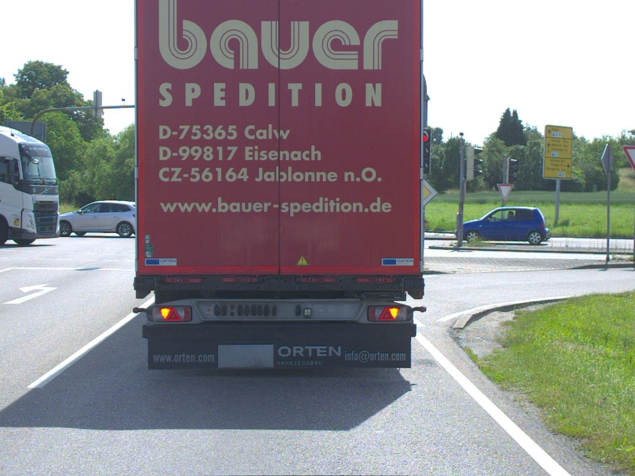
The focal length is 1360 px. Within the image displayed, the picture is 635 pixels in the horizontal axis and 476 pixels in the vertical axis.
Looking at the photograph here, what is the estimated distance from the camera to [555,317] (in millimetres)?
19452

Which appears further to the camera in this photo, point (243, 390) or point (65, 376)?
point (65, 376)

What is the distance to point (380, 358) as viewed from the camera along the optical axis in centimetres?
1206

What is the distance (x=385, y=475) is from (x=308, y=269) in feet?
13.7

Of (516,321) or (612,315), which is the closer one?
(516,321)

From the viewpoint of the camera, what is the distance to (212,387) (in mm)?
11610

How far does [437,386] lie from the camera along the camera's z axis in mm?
11893

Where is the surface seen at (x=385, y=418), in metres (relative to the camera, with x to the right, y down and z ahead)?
(0.50, 1.32, 10.06)

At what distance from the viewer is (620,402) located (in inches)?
408

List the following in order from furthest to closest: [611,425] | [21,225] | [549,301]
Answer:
[21,225], [549,301], [611,425]

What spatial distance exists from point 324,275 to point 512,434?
10.0 feet

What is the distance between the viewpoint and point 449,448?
29.3ft

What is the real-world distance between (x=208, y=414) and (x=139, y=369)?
110 inches

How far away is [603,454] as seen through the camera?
8632mm

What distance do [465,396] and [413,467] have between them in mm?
3164

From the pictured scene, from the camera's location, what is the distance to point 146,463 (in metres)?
8.26

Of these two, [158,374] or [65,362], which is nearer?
[158,374]

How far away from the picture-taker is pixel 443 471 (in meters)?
8.09

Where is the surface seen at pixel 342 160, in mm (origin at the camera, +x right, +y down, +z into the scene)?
(216, -670, 11900)

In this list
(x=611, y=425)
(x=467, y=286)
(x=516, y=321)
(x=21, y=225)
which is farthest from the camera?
(x=21, y=225)

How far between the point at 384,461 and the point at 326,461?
1.16 ft

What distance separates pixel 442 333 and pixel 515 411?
622cm

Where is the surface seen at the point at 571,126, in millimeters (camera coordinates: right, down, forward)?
(12053, -5243, 64613)
